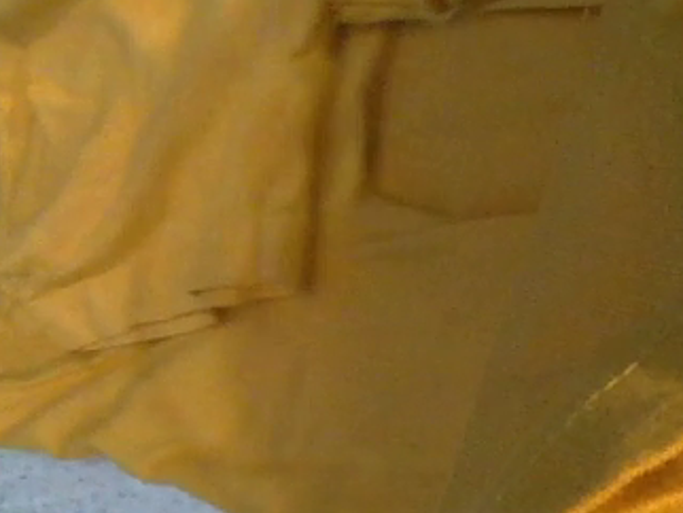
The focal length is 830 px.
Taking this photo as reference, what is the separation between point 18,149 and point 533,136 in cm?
25.1

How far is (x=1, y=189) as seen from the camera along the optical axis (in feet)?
1.251

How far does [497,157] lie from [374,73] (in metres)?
0.047

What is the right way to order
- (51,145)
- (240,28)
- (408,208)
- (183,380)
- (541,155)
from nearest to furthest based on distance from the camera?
(541,155), (408,208), (240,28), (183,380), (51,145)

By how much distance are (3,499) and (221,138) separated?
23.1cm

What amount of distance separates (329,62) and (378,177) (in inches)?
1.40

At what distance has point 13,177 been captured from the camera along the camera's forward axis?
37.4cm

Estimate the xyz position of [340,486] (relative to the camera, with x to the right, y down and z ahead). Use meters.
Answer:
(0.000, 0.065, 0.232)

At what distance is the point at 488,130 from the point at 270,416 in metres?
0.111

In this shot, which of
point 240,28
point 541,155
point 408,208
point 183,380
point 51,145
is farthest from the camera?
point 51,145

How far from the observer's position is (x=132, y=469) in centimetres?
29.1

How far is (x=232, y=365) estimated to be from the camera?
265 millimetres

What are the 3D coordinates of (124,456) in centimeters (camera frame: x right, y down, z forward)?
(-7.4, 6.9, 29.1)

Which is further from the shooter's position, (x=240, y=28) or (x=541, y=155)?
(x=240, y=28)

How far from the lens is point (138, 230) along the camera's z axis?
288mm

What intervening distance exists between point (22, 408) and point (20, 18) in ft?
0.485

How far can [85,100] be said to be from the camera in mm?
317

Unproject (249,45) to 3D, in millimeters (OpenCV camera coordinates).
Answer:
(-25, -60, 252)

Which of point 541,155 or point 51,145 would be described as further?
point 51,145

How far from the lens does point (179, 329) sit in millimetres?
275

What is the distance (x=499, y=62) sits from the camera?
0.197 metres

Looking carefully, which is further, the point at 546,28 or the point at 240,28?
the point at 240,28

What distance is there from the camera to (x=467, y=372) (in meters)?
0.200
